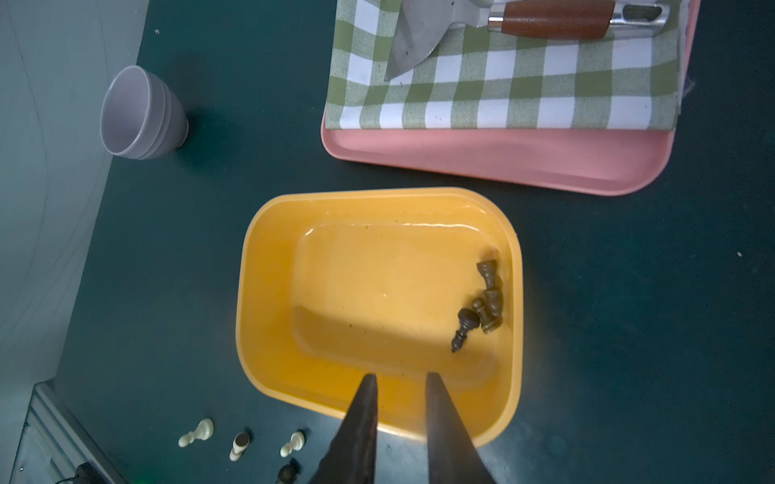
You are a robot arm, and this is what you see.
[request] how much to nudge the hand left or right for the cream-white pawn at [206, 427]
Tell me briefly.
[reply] Just about 24 centimetres left.
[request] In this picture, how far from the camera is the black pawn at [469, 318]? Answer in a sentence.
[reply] That's 23 centimetres.
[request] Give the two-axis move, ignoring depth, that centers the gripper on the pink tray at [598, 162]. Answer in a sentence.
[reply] Translate 16 centimetres right and 4 centimetres up.
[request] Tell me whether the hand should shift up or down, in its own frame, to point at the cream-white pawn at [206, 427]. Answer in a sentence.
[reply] It's down in the gripper's frame.
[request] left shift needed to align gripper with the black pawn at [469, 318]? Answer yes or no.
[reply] No
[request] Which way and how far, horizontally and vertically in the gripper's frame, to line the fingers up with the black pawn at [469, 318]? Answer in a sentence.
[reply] Shift 6 centimetres right and 7 centimetres down.
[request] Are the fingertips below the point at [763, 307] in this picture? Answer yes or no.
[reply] Yes.
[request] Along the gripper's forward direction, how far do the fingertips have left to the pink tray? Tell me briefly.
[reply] 16 centimetres forward.
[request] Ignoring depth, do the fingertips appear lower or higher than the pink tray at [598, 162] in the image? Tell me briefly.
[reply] In the image, the fingertips appear lower than the pink tray at [598, 162].
